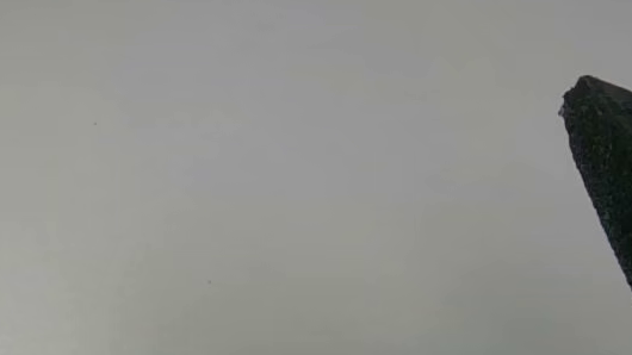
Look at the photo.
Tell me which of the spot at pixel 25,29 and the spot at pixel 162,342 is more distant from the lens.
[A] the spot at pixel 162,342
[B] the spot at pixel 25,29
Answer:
[B]
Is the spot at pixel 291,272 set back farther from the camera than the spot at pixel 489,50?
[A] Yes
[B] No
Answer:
[B]
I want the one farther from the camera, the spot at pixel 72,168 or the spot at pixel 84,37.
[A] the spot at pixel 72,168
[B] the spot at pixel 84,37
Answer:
[B]
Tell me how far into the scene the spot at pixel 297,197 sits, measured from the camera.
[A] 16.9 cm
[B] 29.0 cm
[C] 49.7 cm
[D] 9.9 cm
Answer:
[B]
